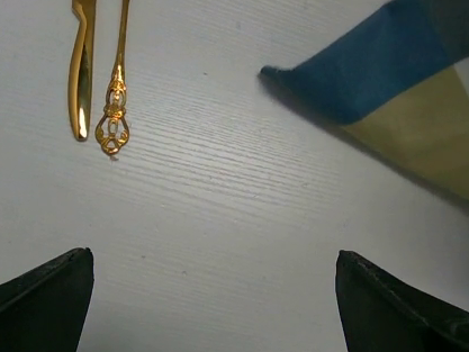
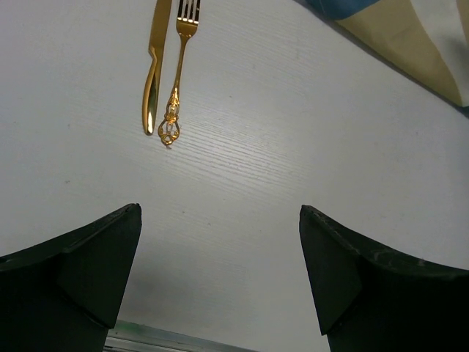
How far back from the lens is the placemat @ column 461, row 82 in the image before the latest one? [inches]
13.4
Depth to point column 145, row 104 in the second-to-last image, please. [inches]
14.0
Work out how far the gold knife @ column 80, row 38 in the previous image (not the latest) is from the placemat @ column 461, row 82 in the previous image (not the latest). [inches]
11.6
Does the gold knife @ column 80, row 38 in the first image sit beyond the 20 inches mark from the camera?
Nope
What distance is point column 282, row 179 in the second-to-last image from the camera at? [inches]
14.6
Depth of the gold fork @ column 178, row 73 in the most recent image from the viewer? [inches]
13.9
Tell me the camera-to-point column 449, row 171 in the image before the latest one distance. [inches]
14.5
